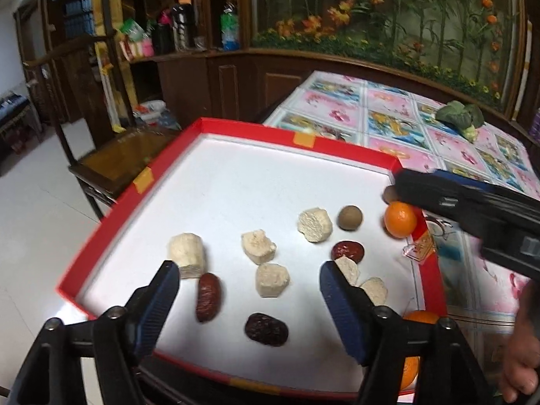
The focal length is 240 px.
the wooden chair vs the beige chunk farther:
The wooden chair
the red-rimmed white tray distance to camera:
20 centimetres
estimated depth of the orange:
18 centimetres
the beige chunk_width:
2 centimetres
